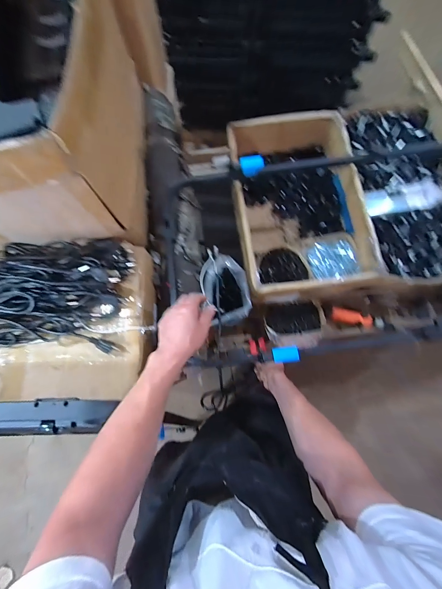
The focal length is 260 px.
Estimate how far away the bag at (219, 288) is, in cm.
73.8
